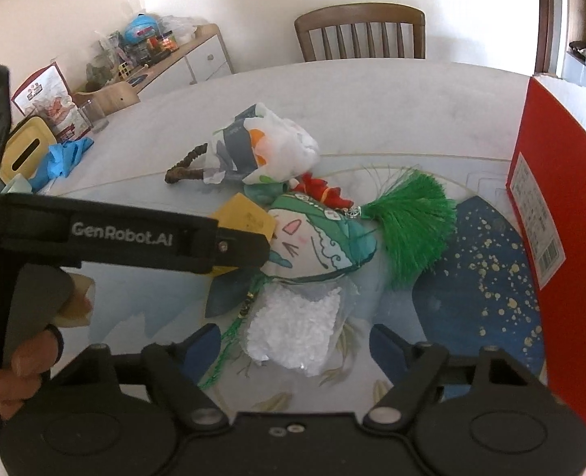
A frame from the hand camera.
Question: Camera-to-green tassel located at (413, 229) range?
Answer: 0.190 m

Question: Which is farther from the spot the photo was taken from, the green painted pouch located at (319, 241) or the spot at (334, 102)?
Answer: the spot at (334, 102)

Question: How far do you reckon the spot at (186, 130) is from the spot at (282, 107)?
Answer: 0.147 m

Question: Can you estimate how far the green tassel located at (413, 229) is from the spot at (334, 102)?
Answer: 0.247 m

Question: Need to know if the spot at (406, 73) is further from the camera than the spot at (530, 298).
Answer: yes

Question: Which one is closer up, the spot at (458, 256) or the spot at (282, 107)?
Answer: the spot at (458, 256)

Question: I want to know how far the spot at (186, 130) is from the camera.
Answer: 0.413 m

